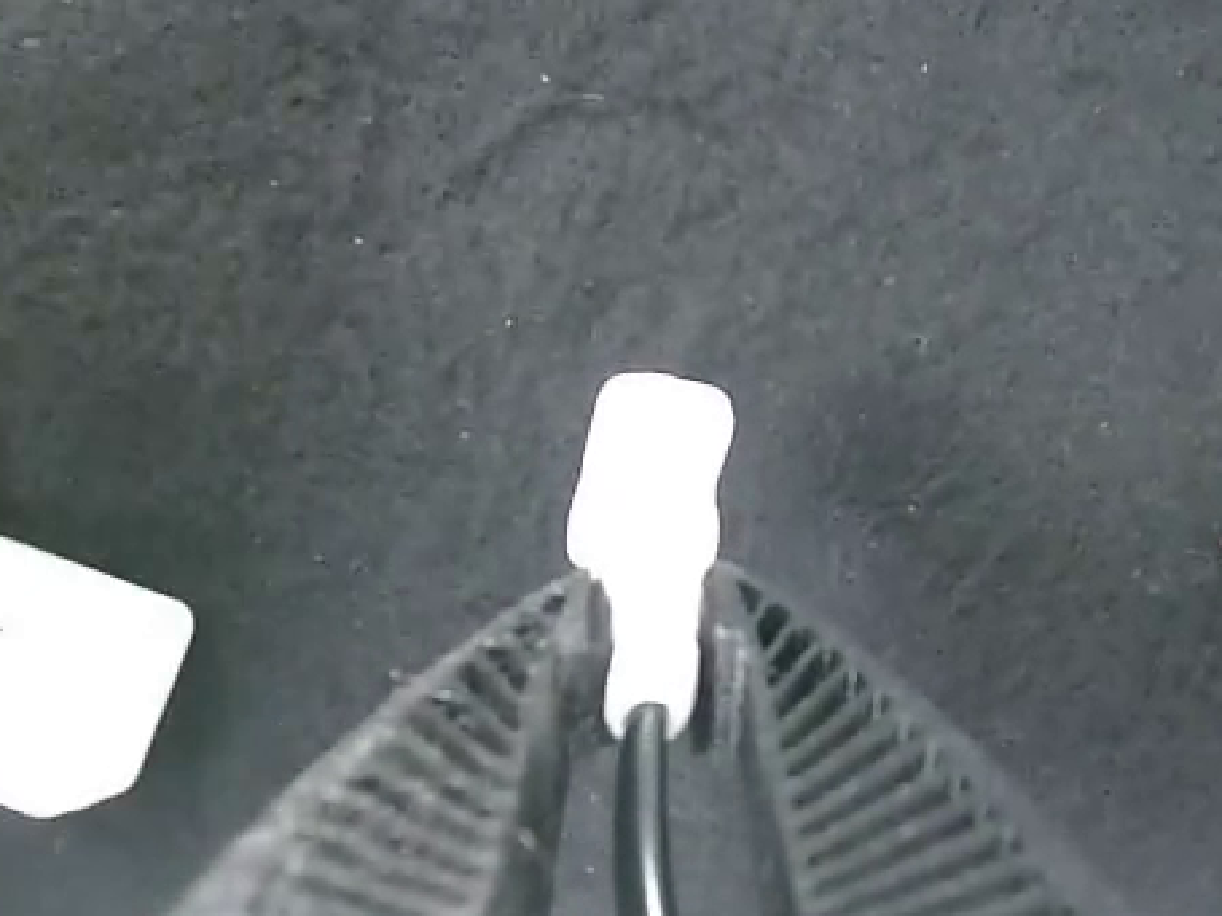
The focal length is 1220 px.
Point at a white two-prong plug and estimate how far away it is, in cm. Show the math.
Position in the image: (648, 479)
Edges: (566, 544), (713, 564)
Size in the image = sqrt((713 - 566)^2 + (564 - 544)^2) = 148 px
Physical size: about 1.7 cm
Distance from the camera = focal length * physical size / size in the image = 1220 * 1.7 / 148 = 14.0 cm
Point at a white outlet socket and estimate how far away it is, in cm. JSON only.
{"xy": [14, 664], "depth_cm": 16.2}
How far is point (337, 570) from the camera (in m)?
0.181
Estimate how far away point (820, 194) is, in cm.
18.5
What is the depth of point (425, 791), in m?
0.095
